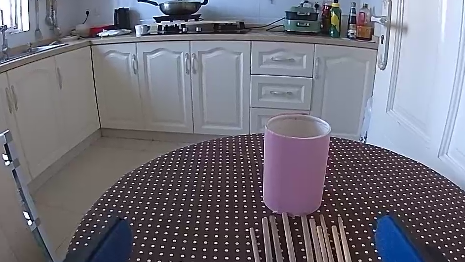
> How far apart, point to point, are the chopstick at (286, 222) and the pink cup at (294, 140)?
About 10.2 centimeters apart.
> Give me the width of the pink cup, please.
That'd be about 7.6 centimeters.
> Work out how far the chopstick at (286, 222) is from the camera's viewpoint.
The chopstick at (286, 222) sits about 35.4 centimeters away.
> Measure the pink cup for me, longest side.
Roughly 12.8 centimeters at its longest.
